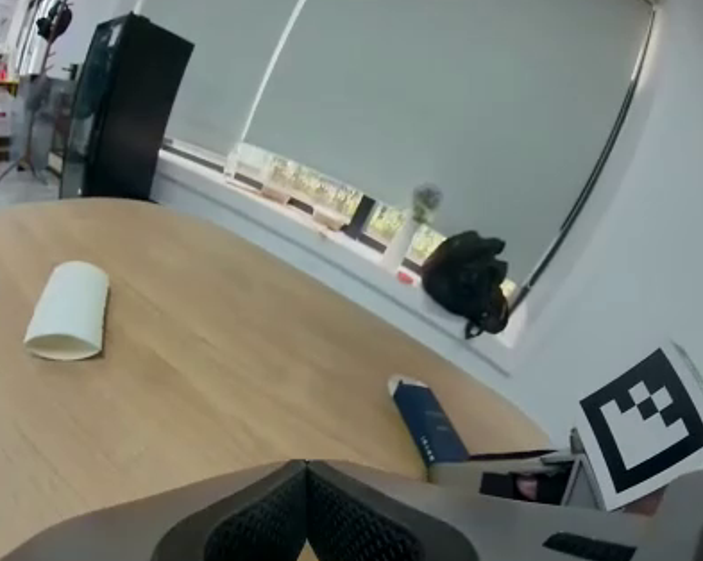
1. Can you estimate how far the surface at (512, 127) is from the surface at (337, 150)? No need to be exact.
0.83 m
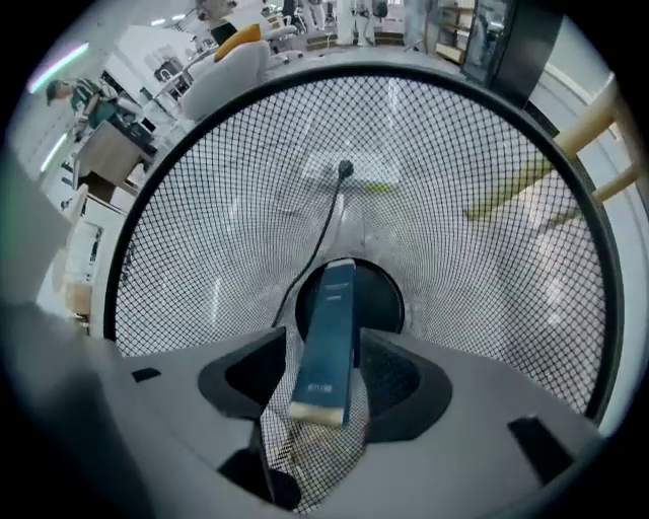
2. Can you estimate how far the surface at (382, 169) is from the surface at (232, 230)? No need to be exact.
0.40 m
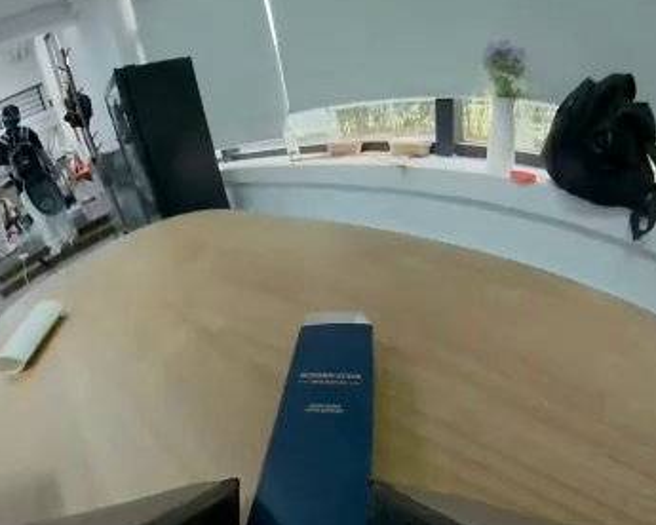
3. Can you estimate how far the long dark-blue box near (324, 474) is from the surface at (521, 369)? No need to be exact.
0.13 m
